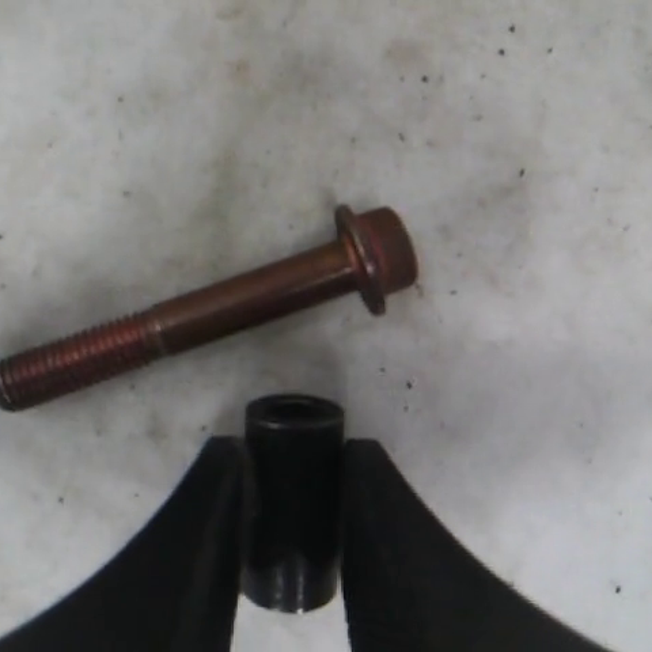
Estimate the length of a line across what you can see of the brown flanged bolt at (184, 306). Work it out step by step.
Physical span ≈ 6.6 cm
Edges: (36, 346), (412, 246)
Apparent span = sqrt((412 - 36)^2 + (346 - 246)^2) = 389 px
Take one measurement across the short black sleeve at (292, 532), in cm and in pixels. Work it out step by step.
Physical span ≈ 3.5 cm
Edges: (291, 611), (295, 394)
Apparent span = sqrt((295 - 291)^2 + (611 - 394)^2) = 217 px
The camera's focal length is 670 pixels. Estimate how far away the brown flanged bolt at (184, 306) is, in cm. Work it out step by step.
Depth = focal length * physical span / apparent span = 670 * 6.6 / 389 = 11.4 cm
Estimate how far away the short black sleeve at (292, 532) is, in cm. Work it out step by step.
Depth = focal length * physical span / apparent span = 670 * 3.5 / 217 = 10.8 cm
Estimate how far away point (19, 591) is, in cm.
12.8
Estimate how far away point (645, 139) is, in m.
0.131
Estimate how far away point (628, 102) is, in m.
0.129
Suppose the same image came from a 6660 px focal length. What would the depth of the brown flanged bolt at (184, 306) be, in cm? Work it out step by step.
Depth = focal length * physical span / apparent span = 6660 * 6.6 / 389 = 113.0 cm
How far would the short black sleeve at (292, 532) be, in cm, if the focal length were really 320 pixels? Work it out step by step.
Depth = focal length * physical span / apparent span = 320 * 3.5 / 217 = 5.2 cm
